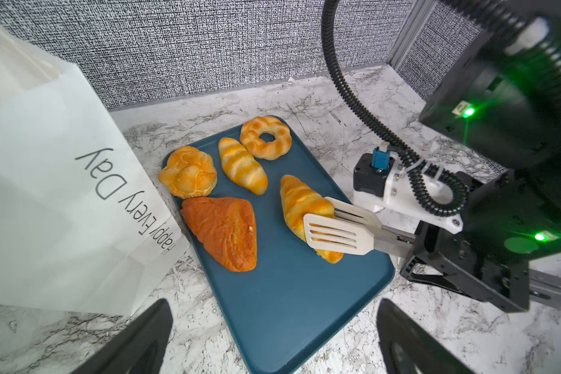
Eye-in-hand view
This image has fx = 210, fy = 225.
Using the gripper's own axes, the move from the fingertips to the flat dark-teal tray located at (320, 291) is 3.0 inches right, 7.1 inches down and 6.2 inches forward.
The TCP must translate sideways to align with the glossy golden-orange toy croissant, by 1.8 inches right.
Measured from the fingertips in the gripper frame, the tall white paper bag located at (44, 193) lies 5.1 inches left, 1.3 inches up and 1.9 inches forward.
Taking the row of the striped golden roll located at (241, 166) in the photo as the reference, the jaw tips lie below it.
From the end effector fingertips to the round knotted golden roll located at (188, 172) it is 11.1 inches.
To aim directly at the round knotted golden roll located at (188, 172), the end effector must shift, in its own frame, down.
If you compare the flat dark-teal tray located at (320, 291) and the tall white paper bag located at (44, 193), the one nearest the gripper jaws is the tall white paper bag.
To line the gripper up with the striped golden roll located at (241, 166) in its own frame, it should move 1.8 inches left and 1.5 inches down.
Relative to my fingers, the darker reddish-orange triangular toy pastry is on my left.
